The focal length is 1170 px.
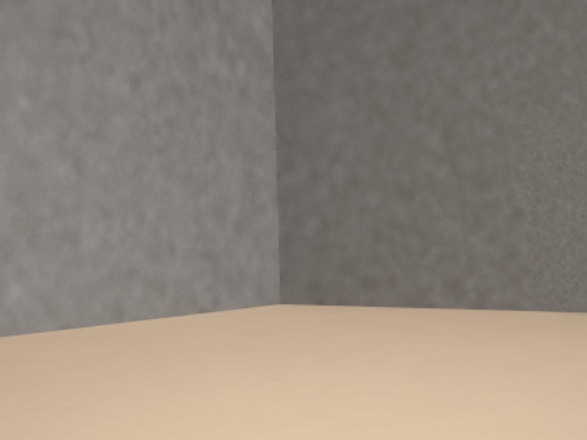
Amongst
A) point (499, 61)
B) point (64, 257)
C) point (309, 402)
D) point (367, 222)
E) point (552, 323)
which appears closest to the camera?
point (309, 402)

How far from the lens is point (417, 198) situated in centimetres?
530

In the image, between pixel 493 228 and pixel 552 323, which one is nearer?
pixel 552 323

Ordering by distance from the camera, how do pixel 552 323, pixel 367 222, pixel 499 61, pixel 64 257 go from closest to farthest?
pixel 552 323 → pixel 64 257 → pixel 499 61 → pixel 367 222

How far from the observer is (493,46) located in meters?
5.04

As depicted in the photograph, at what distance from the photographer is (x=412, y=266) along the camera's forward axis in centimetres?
533

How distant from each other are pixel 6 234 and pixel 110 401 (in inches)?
72.3

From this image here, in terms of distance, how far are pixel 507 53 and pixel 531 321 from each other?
118 centimetres

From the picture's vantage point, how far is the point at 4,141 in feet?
14.7

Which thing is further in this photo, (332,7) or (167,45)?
(332,7)

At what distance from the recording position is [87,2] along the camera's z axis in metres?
4.81

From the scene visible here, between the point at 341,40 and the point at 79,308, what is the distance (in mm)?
1782

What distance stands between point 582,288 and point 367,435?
108 inches

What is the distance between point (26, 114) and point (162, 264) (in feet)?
3.16

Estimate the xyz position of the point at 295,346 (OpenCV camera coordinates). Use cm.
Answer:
(1, 39, 386)

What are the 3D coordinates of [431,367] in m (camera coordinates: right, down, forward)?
(0.37, 0.38, 3.26)

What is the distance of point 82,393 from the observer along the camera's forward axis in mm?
2953

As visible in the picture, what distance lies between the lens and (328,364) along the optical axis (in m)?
3.38

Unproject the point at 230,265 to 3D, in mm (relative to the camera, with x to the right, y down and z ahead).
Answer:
(-291, 200, 5509)

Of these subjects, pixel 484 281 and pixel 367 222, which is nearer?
pixel 484 281

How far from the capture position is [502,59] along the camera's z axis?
502cm

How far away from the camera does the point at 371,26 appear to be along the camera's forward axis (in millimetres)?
5430

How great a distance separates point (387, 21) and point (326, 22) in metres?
0.35
